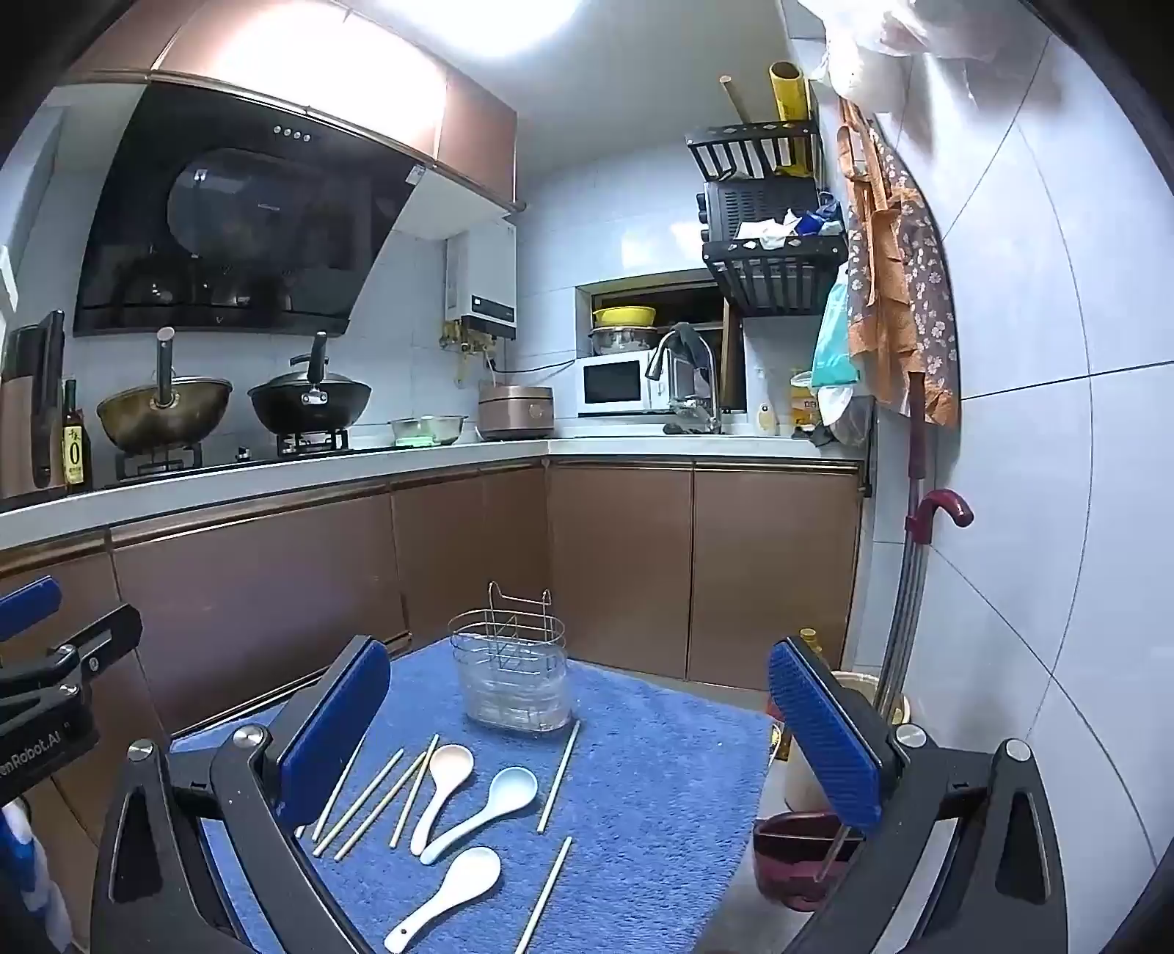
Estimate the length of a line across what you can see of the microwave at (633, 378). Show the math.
Physical size ≈ 25.5 cm
Edges: (633, 350), (635, 413)
Size in the image = √((635 - 633)² + (413 - 350)²) = 63 px
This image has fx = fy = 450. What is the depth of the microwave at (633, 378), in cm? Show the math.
Distance from the camera = focal length × physical size / size in the image = 450 × 25.5 / 63 = 182.1 cm
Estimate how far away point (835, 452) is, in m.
0.97
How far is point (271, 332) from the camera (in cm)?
100.5
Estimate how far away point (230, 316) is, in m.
0.84
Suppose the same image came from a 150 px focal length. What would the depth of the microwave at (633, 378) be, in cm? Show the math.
Distance from the camera = focal length × physical size / size in the image = 150 × 25.5 / 63 = 60.7 cm
